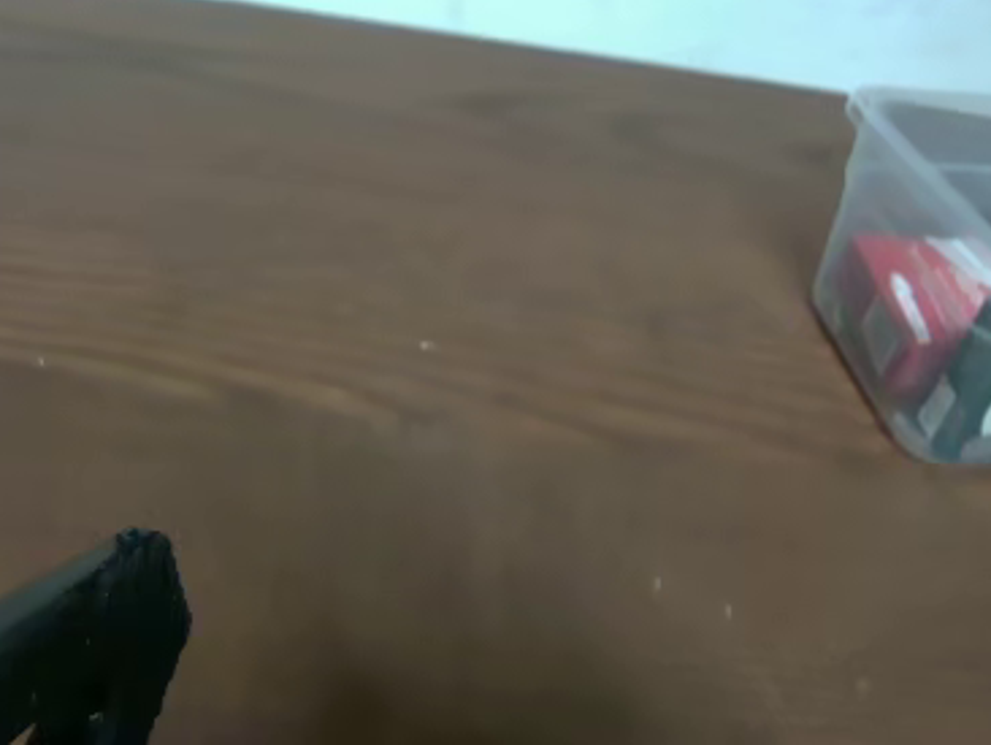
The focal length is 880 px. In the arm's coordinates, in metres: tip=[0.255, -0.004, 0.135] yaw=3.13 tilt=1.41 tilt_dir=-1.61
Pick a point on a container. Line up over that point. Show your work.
Container: at (875, 285)
Where the gripper would land: below the picture
Error right in the picture ≈ 0.136 m
Error up in the picture ≈ 0.218 m
Picture right, in the arm's axes = (cos(yaw), sin(yaw)) = (cos(3.13), sin(3.13)) = (-1.000, 0.012)
Picture up, in the arm's axes = (-sin(yaw), cos(yaw)) = (-0.012, -1.000)
Move = error right * picture right + error up * picture up = 0.136 * (-1.000, 0.012) + 0.218 * (-0.012, -1.000) = (-0.139, -0.216) m
Target = tip + move = (0.255, -0.004) + (-0.139, -0.216) = (0.116, -0.220) m
Distance to move = sqrt((-0.139)^2 + (-0.216)^2) = 0.257 m
Lined up before the move (within 0.02 m)? 0.257 >= 0.02, so no
